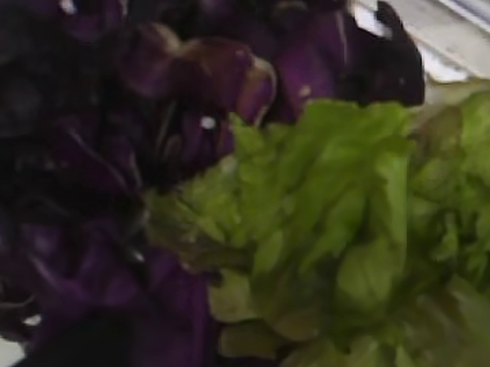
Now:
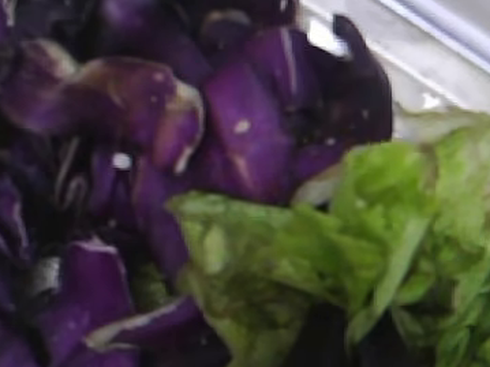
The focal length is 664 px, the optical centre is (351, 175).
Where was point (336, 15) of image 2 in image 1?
[379, 2]
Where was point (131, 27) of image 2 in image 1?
[220, 14]
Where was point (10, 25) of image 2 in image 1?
[124, 14]
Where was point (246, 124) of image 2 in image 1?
[307, 90]
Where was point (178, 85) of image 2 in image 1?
[254, 59]
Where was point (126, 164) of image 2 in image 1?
[211, 125]
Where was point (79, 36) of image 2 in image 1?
[182, 20]
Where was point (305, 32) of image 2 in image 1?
[353, 16]
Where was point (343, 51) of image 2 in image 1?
[384, 32]
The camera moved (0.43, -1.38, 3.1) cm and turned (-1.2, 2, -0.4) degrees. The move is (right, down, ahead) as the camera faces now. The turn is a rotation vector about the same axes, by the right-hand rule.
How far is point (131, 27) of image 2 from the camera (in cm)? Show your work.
Same point in image 1: (220, 14)
Lens distortion: small
Corrected for the turn = (220, 14) rotated by (1.2, -2, 0.4) degrees = (196, -3)
Disparity in x = 196 - 131 = 65 px
Pixels from centre = 196 - 351 = -155 px
Depth = (focal length × move right - pixels from centre × move ahead) / disparity = (664 × 0.43 - (-155) × 3.1) / 65 = (285.52 - (-480.5)) / 65 = 766.02 / 65 = 11.8 cm
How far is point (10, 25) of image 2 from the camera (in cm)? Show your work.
Same point in image 1: (124, 14)
Lens distortion: small
Corrected for the turn = (124, 14) rotated by (1.2, -2, 0.4) degrees = (98, -5)
Disparity in x = 98 - 10 = 88 px
Pixels from centre = 98 - 351 = -253 px
Depth = (focal length × move right - pixels from centre × move ahead) / disparity = (664 × 0.43 - (-253) × 3.1) / 88 = (285.52 - (-784.3)) / 88 = 1069.82 / 88 = 12.2 cm
